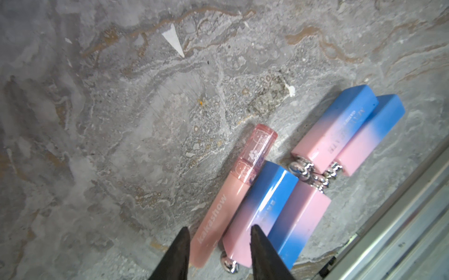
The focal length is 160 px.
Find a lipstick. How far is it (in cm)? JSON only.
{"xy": [247, 166], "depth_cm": 10.6}
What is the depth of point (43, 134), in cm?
9.4
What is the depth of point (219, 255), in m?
0.124
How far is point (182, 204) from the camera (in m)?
0.114
